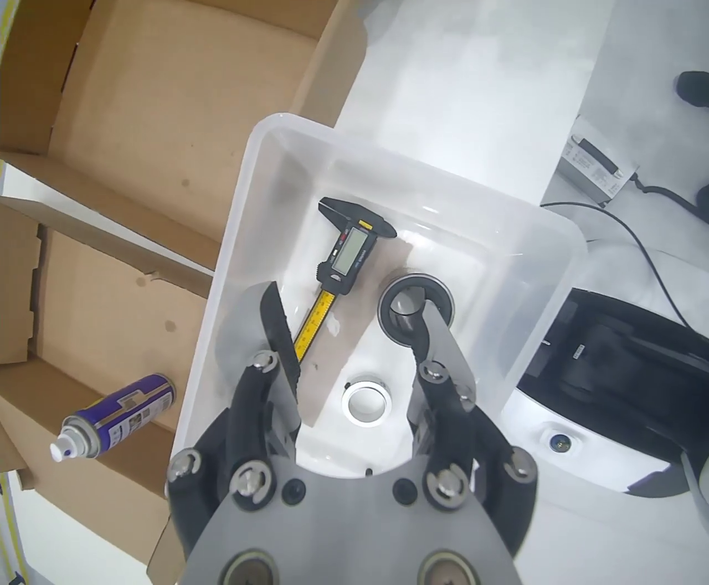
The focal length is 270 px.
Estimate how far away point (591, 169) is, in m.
0.722
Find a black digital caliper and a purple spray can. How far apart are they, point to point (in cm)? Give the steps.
Black digital caliper: pixel (347, 256), depth ~ 23.1 cm
Purple spray can: pixel (112, 416), depth ~ 22.7 cm
Gap in the image plane ~ 25.6 cm
Depth gap = 23.1 - 22.7 = 0.4 cm
Total distance = sqrt(gap in the image plane**2 + depth gap**2) = sqrt(25.6**2 + 0.4**2) = 25.6 cm
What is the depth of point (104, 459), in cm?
25.8
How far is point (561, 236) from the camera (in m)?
0.136
